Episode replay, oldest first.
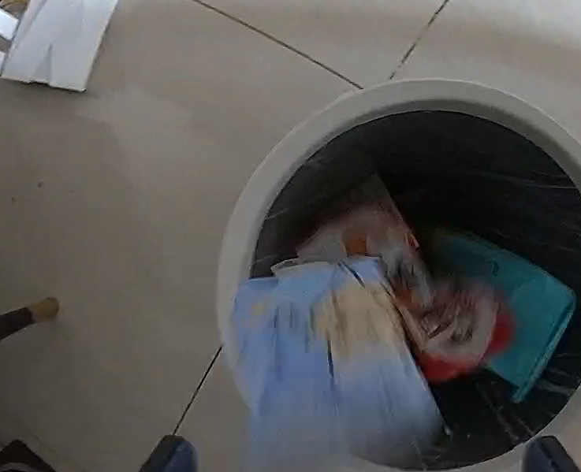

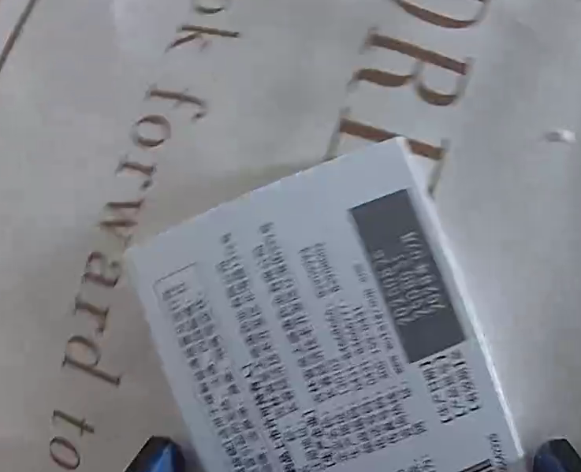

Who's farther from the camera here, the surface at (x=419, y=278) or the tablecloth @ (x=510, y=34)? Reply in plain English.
Between the surface at (x=419, y=278) and the tablecloth @ (x=510, y=34), the one lying at greater depth is the tablecloth @ (x=510, y=34).
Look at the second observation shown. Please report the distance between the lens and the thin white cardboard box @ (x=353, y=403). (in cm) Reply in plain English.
From where the picture was taken, the thin white cardboard box @ (x=353, y=403) is about 13.7 cm away.
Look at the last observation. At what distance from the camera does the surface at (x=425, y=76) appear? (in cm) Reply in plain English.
The depth at the surface at (x=425, y=76) is 16.2 cm.
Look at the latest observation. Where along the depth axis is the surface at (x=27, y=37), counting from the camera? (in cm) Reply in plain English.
From the lens, the surface at (x=27, y=37) is about 18.8 cm away.
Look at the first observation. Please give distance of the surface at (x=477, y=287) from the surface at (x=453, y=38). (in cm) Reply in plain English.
distance from the surface at (x=477, y=287) to the surface at (x=453, y=38) is roughly 30.7 cm
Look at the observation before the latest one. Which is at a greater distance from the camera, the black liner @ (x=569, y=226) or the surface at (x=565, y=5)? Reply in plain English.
Given the black liner @ (x=569, y=226) and the surface at (x=565, y=5), the farther one from the lens is the surface at (x=565, y=5).
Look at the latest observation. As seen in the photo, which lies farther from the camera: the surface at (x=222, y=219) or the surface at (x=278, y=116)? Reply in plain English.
Between the surface at (x=222, y=219) and the surface at (x=278, y=116), the more distant from the lens is the surface at (x=278, y=116).
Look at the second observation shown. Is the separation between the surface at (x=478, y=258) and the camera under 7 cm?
no
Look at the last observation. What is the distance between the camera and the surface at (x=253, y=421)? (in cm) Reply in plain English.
The depth at the surface at (x=253, y=421) is 14.0 cm.
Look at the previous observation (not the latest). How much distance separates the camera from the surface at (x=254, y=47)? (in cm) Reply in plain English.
The camera is separated from the surface at (x=254, y=47) by 50.5 cm.
